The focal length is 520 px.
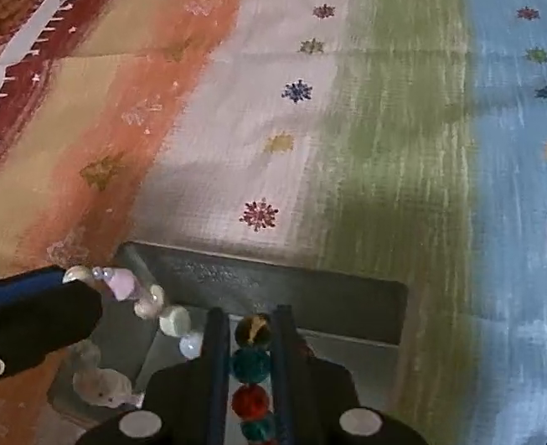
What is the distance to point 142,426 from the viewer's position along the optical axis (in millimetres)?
78

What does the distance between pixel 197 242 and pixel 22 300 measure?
0.196 m

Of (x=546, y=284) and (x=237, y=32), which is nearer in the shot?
(x=546, y=284)

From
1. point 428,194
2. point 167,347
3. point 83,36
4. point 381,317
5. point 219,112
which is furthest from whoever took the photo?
point 83,36

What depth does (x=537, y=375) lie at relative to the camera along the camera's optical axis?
22.6 centimetres

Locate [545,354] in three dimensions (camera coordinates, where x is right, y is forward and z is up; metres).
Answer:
(0.139, 0.231, -0.068)

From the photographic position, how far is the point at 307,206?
0.321 meters

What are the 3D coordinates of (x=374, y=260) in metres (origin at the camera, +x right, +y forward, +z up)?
(0.058, 0.291, -0.022)

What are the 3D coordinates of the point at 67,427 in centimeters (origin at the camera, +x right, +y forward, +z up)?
(-11.5, 25.9, -11.8)

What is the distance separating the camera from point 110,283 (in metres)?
0.146

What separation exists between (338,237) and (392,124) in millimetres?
97

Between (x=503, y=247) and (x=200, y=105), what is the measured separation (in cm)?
25.0

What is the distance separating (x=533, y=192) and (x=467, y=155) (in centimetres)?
5.0

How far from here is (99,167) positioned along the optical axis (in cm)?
38.0

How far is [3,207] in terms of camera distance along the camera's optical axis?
0.384 m

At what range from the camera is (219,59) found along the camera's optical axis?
0.429 metres

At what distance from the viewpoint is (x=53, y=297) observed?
130mm

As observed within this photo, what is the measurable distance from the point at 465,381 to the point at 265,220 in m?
0.154

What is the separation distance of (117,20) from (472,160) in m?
0.407

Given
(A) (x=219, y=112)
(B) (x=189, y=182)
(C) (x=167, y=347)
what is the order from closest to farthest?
(C) (x=167, y=347), (B) (x=189, y=182), (A) (x=219, y=112)

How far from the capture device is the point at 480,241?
278 mm

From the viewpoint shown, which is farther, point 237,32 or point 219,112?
point 237,32

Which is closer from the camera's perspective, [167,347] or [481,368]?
[481,368]
